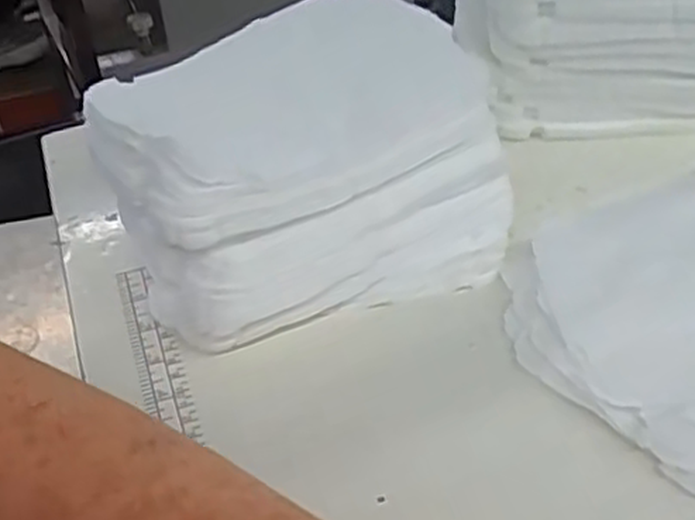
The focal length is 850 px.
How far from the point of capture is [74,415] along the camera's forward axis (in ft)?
0.955

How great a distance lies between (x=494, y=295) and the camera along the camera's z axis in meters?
0.451

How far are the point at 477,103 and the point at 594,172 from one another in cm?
10.7

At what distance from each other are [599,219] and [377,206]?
0.444ft

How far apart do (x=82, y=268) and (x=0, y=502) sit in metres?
0.218

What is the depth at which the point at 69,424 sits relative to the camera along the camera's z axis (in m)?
0.286

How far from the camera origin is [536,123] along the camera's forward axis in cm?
55.4

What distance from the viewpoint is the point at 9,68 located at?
1.762 metres

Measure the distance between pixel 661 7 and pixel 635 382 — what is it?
0.224 m

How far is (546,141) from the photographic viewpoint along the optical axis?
0.555 m

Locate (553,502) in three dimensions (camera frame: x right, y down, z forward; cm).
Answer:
(8.7, 10.3, 36.0)

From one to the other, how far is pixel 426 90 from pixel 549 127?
122mm

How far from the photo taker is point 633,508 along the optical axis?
1.166ft

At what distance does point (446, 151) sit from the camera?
45.9cm

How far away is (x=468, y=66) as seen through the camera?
18.35 inches

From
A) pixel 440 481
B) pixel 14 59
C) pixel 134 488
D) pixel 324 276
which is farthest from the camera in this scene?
pixel 14 59

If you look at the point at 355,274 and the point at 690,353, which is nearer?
the point at 690,353

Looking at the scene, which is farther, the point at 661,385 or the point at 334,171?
the point at 334,171

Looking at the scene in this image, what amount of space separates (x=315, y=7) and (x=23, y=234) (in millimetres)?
550

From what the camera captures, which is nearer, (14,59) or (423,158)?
(423,158)

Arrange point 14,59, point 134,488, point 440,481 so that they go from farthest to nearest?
point 14,59 > point 440,481 > point 134,488

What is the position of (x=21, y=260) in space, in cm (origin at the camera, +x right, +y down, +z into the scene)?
(-33.4, 0.0, 86.5)

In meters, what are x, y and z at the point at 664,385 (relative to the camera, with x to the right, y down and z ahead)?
(0.141, 0.056, 0.380)
